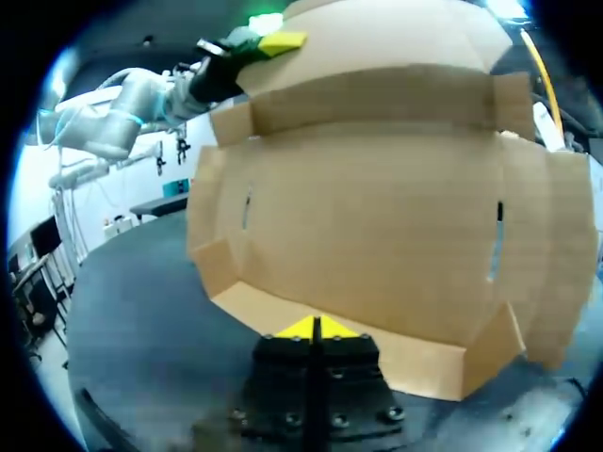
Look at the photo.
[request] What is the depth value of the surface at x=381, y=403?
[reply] 4 cm
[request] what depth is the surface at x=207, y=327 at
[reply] 12 cm
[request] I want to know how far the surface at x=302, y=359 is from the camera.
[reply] 7 cm
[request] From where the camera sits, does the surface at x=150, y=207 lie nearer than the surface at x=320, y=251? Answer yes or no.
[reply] no
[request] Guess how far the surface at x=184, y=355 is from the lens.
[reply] 9 cm
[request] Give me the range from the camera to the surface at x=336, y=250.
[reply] 13 cm
